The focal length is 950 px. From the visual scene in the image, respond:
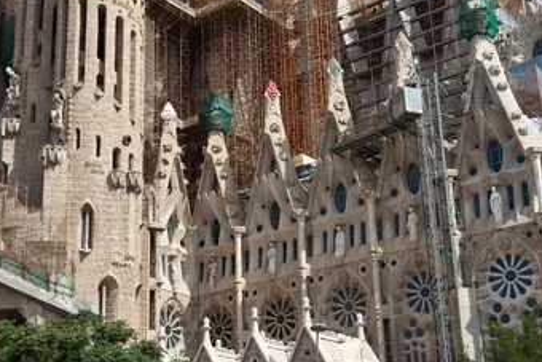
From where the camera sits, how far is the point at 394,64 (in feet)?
160

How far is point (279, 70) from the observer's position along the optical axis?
58696 millimetres

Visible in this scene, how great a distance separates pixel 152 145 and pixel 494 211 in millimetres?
21118

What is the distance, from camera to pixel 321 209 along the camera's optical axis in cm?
4682

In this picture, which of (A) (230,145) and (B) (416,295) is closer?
(B) (416,295)

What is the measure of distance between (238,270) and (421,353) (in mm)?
10888

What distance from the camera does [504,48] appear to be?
51171mm

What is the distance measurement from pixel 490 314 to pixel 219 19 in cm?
2777

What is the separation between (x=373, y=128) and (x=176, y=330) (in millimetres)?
14217

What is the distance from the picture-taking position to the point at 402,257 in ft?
141

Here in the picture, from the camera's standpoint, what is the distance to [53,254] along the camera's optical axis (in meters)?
42.2

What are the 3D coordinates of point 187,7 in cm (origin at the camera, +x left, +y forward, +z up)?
(518, 5854, 1075)

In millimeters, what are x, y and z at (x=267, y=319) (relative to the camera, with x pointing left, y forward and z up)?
(201, 46923, -6885)

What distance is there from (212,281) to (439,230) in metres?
13.1

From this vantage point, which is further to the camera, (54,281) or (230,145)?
(230,145)

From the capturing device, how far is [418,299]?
138 feet

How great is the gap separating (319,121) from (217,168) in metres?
7.86

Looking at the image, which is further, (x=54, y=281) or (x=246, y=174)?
(x=246, y=174)

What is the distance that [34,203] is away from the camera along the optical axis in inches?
1787

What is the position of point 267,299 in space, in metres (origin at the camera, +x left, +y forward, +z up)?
(0.20, 47.19, -5.89)

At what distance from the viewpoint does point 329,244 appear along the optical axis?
45712 millimetres
